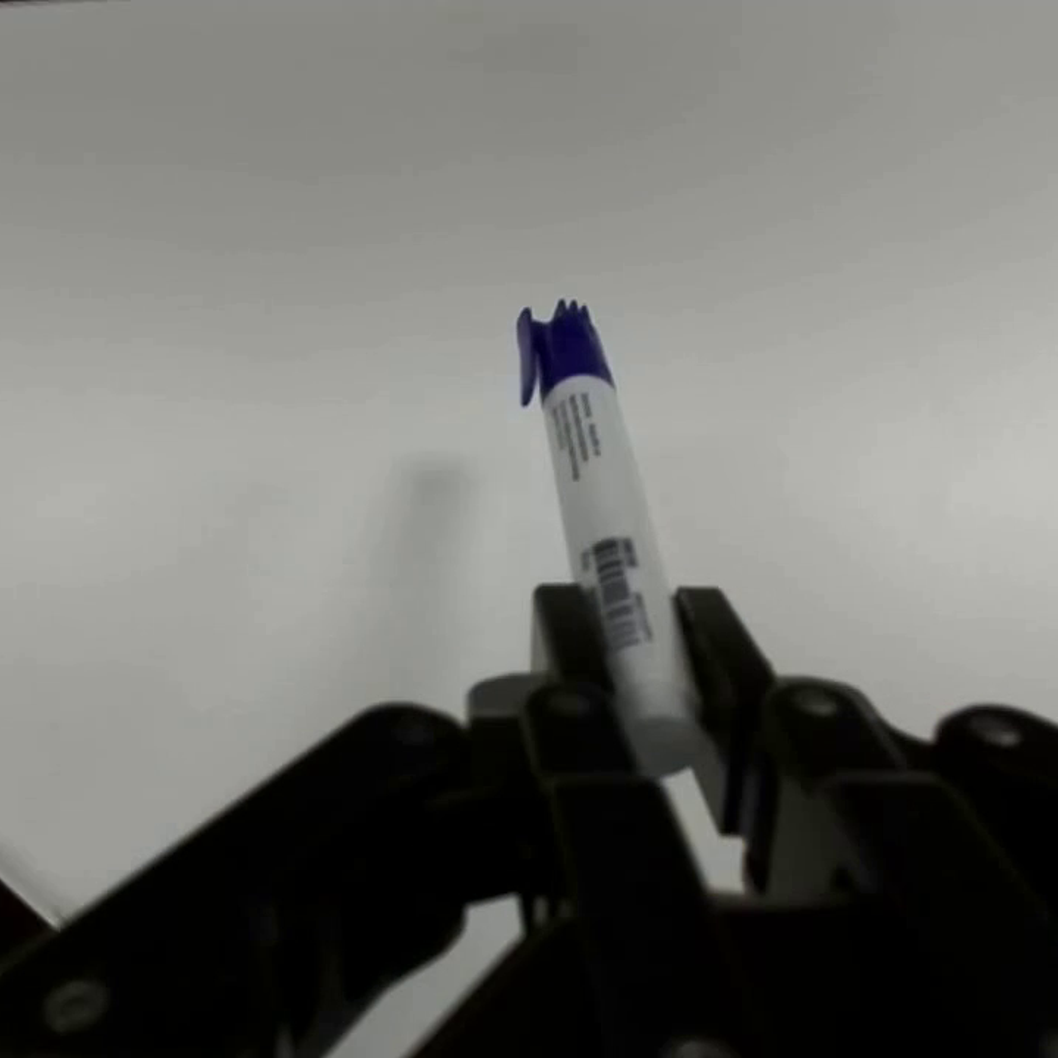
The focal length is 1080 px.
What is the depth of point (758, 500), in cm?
33.0
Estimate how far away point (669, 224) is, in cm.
34.6
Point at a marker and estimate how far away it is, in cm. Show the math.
Position in the image: (616, 563)
Endpoints: (567, 550), (652, 526)
Span in pixels = √((652 - 567)² + (550 - 526)²) = 88 px
Actual span ≈ 1.4 cm
Depth = focal length · actual span / span in pixels = 1080 · 1.4 / 88 = 17.2 cm
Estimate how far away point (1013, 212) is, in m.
0.371
